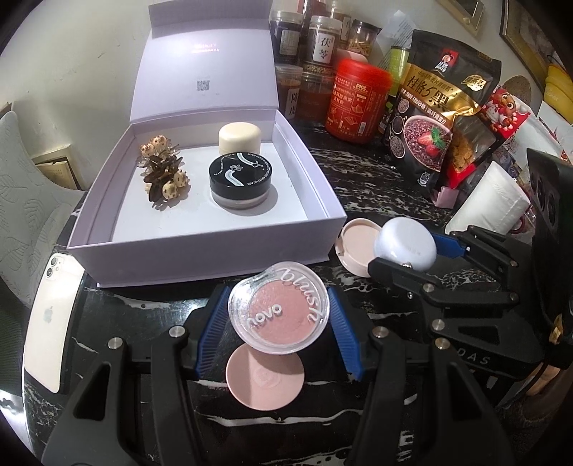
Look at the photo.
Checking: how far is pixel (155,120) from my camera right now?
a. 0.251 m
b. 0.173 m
a. 0.251 m
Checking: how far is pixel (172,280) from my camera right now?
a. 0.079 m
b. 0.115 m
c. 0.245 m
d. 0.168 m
d. 0.168 m
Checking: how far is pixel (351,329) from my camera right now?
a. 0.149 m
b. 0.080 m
b. 0.080 m
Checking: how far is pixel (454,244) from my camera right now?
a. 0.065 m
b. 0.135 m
b. 0.135 m
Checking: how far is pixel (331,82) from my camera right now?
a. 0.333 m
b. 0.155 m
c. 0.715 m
a. 0.333 m
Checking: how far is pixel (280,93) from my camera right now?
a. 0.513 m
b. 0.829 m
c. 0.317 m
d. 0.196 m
c. 0.317 m
